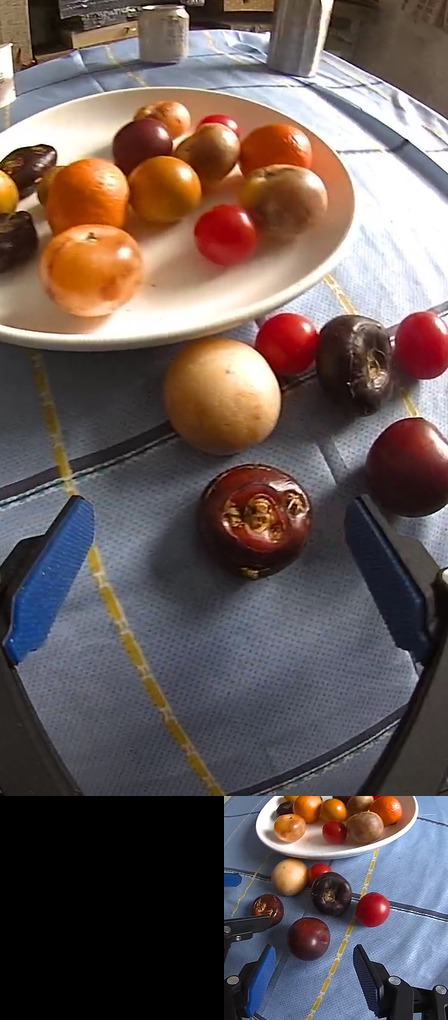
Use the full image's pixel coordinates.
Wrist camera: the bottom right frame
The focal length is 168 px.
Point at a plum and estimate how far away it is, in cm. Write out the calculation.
Pixel: (309, 939)
Endpoints: (287, 939), (330, 939)
Size in the image = 330 - 287 = 43 px
Real size ~ 3.8 cm
Distance = focal length * real size / size in the image = 168 * 3.8 / 43 = 14.8 cm
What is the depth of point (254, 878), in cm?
23.5
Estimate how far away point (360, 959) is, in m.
0.10
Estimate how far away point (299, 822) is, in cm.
20.2
